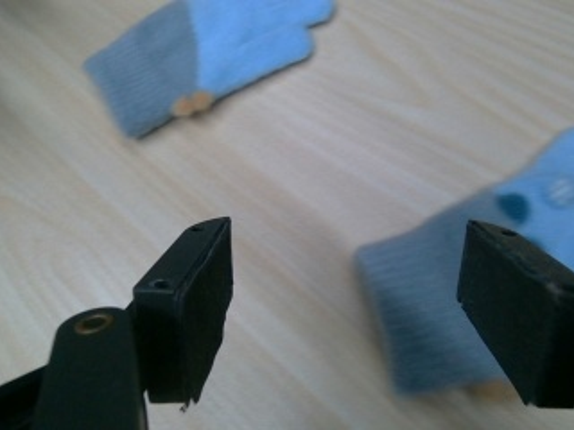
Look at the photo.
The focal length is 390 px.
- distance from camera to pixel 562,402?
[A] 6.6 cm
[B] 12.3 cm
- A
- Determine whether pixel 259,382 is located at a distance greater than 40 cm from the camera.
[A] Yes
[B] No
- B
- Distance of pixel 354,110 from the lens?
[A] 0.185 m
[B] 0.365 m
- A
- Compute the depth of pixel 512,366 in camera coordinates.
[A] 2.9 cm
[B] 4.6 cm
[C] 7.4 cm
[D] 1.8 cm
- C
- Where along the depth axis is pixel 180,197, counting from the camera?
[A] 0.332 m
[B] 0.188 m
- B
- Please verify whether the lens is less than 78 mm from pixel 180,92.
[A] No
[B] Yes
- A
